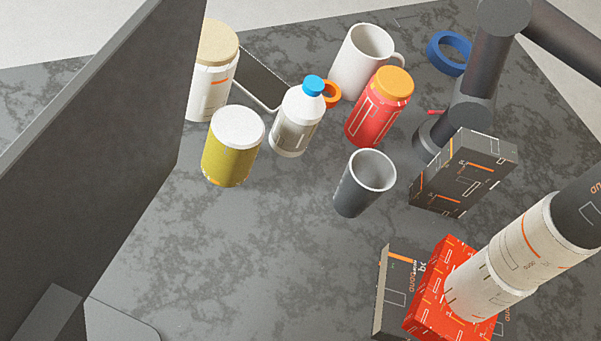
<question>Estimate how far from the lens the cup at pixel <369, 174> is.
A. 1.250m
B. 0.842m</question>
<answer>B</answer>
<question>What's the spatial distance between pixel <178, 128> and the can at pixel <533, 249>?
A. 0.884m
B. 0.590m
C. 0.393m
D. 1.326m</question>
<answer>C</answer>
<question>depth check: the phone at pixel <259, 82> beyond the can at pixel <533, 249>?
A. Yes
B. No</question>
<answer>A</answer>
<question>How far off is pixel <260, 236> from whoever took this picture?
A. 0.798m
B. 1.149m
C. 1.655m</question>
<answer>A</answer>
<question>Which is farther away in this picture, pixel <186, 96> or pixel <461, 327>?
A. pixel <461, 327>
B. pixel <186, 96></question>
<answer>A</answer>
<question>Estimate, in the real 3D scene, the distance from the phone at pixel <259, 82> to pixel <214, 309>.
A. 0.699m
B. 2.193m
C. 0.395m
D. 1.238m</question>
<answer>C</answer>
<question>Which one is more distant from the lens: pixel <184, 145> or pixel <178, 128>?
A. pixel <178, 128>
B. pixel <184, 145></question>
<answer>B</answer>
